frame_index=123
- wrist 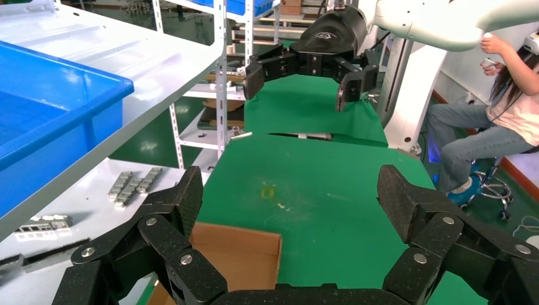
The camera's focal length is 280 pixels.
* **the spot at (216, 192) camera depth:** 69 cm.
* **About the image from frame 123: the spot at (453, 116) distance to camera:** 181 cm.
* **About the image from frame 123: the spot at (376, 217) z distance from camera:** 64 cm.
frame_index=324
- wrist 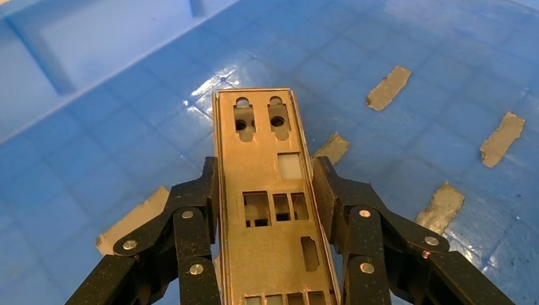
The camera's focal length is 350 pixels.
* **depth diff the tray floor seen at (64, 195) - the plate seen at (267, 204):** 5 cm.
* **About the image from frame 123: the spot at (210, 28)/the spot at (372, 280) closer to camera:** The spot at (372, 280).
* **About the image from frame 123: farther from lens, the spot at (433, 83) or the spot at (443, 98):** The spot at (443, 98).
